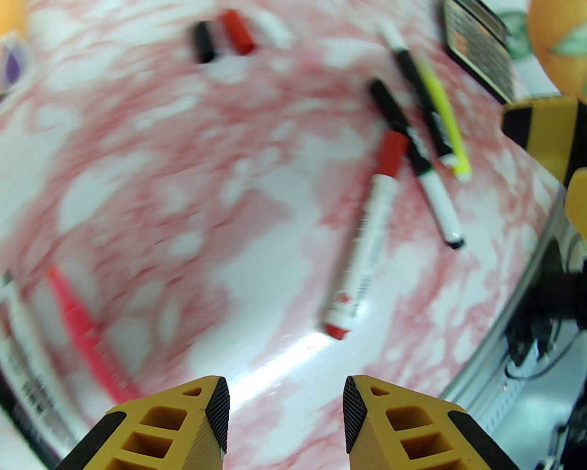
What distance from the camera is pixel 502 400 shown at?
24.3cm

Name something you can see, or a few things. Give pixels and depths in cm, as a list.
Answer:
- red pen (366, 243): 18.0 cm

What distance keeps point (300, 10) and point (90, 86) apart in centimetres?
17.5

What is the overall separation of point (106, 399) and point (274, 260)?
13.0 cm

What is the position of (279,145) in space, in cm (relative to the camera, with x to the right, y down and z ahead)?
(-0.3, -5.5, 18.4)

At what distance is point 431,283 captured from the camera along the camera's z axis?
21.3 centimetres

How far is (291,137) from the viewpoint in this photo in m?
0.187

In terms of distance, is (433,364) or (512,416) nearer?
(433,364)

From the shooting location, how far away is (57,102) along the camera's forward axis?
0.453 ft

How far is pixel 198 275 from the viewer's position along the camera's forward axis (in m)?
0.160

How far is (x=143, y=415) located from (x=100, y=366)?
8.5 centimetres

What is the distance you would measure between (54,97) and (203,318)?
170 mm

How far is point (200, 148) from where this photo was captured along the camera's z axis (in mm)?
168

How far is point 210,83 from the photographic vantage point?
17.3 cm

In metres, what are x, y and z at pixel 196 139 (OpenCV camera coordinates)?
(-0.050, -0.055, 0.168)

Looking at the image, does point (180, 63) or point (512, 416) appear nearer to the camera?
point (180, 63)

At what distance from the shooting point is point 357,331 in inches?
7.40

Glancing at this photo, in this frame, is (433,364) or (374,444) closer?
(374,444)
